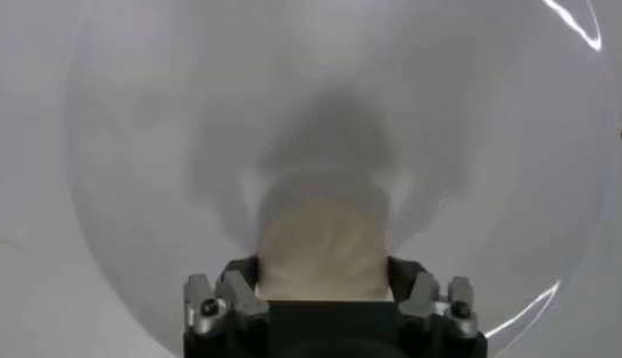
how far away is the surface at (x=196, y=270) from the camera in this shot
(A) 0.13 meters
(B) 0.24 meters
(B) 0.24 meters
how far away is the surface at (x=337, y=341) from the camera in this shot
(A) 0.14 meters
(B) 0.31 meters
(A) 0.14 meters
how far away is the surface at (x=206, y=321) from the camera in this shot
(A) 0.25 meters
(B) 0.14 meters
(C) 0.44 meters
(B) 0.14 meters
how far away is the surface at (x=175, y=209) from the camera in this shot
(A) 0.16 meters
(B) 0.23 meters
(B) 0.23 meters
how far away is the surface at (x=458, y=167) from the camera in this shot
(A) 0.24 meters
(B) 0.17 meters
(A) 0.24 meters
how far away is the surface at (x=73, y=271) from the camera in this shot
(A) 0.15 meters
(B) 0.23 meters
(B) 0.23 meters
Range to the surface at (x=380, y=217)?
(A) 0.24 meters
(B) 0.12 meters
(A) 0.24 meters
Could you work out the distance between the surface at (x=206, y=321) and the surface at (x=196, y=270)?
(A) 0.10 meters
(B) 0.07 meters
(A) 0.10 meters
